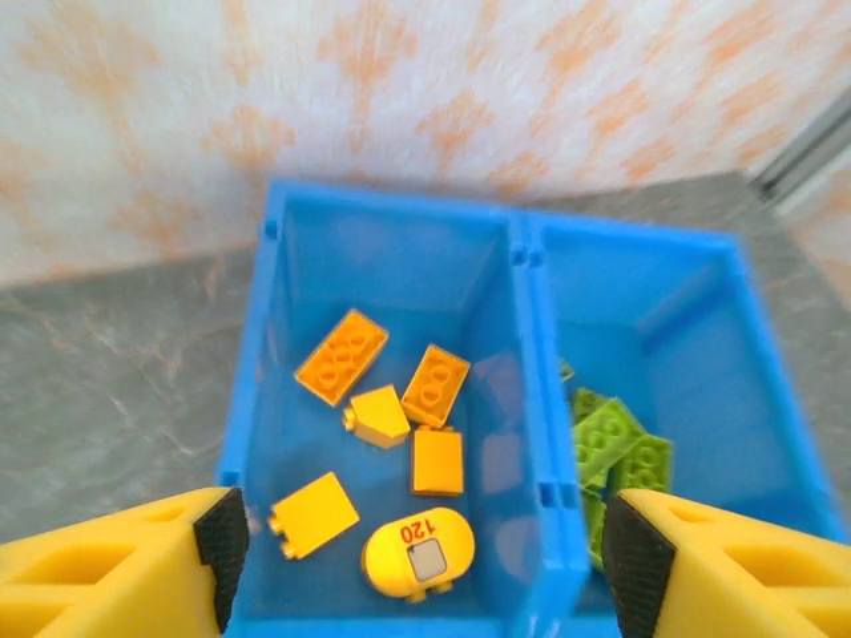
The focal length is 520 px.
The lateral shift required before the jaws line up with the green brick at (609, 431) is 0.125 meters right.
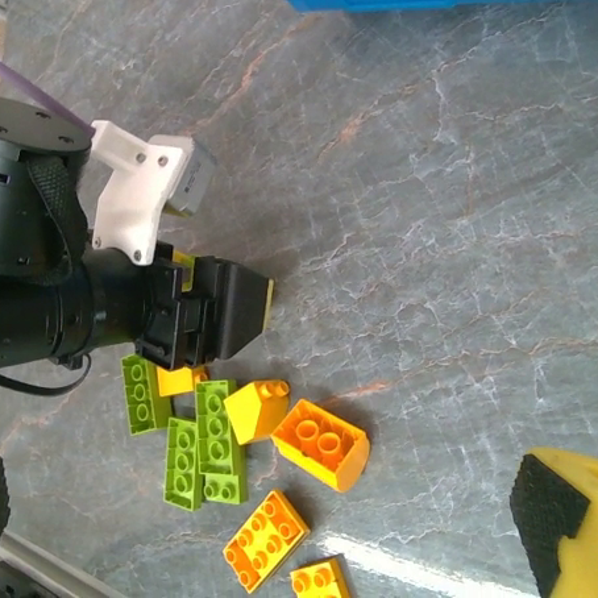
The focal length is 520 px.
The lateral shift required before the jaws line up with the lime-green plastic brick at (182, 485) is 0.057 meters left.
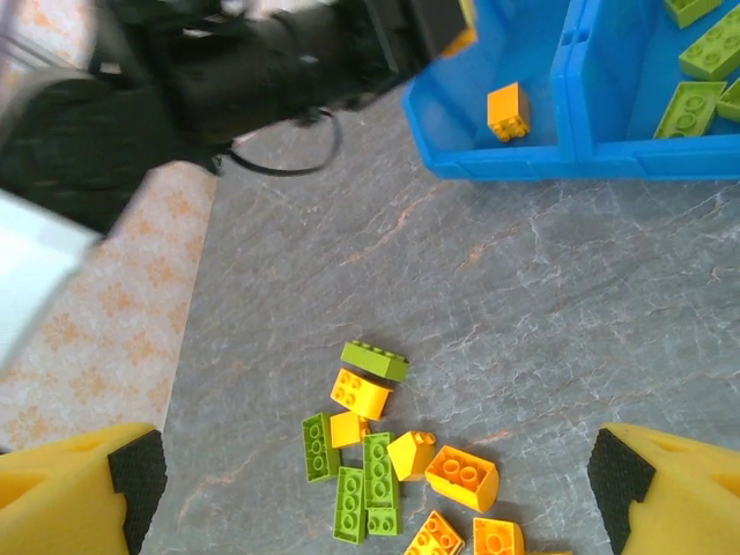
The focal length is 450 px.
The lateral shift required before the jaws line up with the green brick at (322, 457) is 0.054 meters left.
